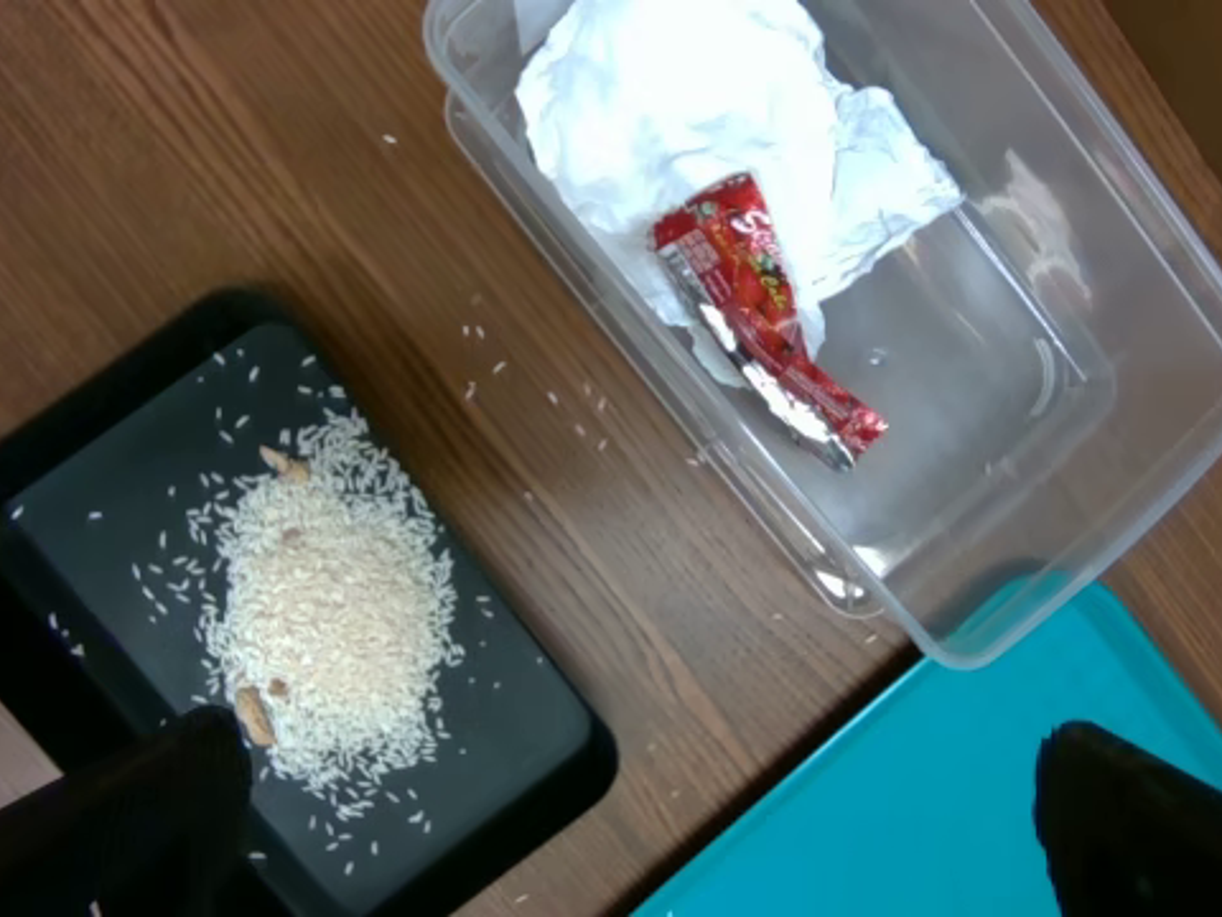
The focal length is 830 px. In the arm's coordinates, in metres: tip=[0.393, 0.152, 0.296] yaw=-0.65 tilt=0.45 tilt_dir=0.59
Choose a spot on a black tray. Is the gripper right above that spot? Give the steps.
Black tray: at (24, 587)
Going straight down, the gripper lands at: (548, 514)
Offset right in the image ≈ -0.231 m
Offset up in the image ≈ -0.031 m
Image right, in the arm's axes = (cos(yaw), sin(yaw)) = (cos(-0.65), sin(-0.65)) = (0.796, -0.605)
Image up, in the arm's axes = (-sin(yaw), cos(yaw)) = (0.605, 0.796)
Move = offset right × image right + offset up × image up = -0.231 × (0.796, -0.605) + (-0.031) × (0.605, 0.796) = (-0.203, 0.115) m
Target = tip + move = (0.393, 0.152) + (-0.203, 0.115) = (0.190, 0.267) m
Length of the move = √((-0.203)² + 0.115²) = 0.233 m
Lined up (within 0.02 m)? 0.233 ≥ 0.02, so no
